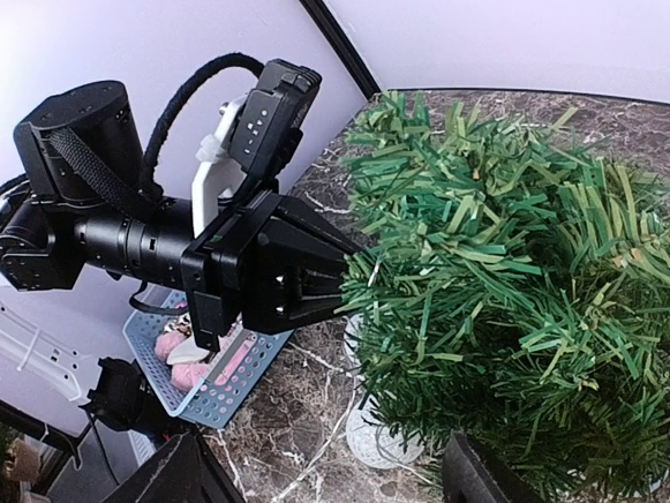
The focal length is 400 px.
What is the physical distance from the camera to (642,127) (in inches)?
15.35

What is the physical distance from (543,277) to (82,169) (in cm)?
20.2

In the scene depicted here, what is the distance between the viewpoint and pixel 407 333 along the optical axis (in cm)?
11.9

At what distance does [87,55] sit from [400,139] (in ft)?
2.086

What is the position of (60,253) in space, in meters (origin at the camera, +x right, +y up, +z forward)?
(-0.176, -0.001, 0.212)

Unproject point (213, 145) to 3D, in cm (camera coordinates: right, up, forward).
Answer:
(-5.5, 4.8, 17.1)

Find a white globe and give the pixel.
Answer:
[379,435]

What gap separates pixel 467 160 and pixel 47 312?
2.345ft

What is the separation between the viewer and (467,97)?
2.058 feet

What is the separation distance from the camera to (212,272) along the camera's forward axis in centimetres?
17.7

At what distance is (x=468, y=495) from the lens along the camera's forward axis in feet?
0.257

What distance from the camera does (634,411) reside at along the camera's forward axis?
98 mm

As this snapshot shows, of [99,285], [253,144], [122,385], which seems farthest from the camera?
[99,285]

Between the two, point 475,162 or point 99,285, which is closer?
point 475,162

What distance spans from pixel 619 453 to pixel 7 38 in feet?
2.574

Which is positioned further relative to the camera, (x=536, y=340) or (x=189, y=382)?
(x=189, y=382)

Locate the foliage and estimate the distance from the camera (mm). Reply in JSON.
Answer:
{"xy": [516, 279], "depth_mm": 96}

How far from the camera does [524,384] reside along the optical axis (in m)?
0.115

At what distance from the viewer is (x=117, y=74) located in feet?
1.771
